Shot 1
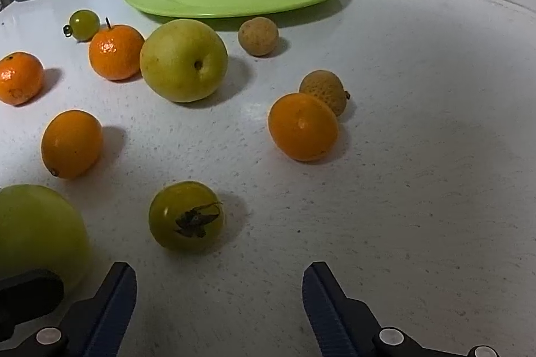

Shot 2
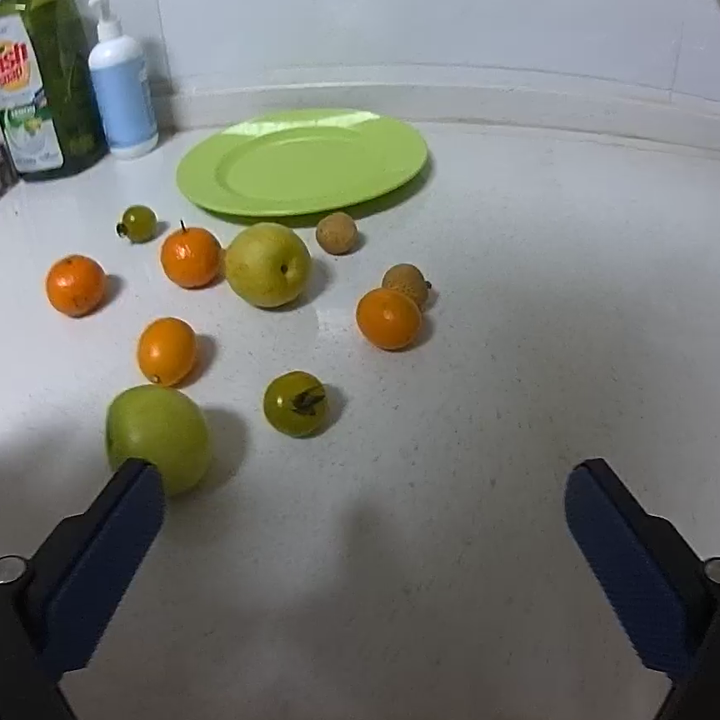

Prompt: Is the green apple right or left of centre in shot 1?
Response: left

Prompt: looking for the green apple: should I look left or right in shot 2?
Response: left

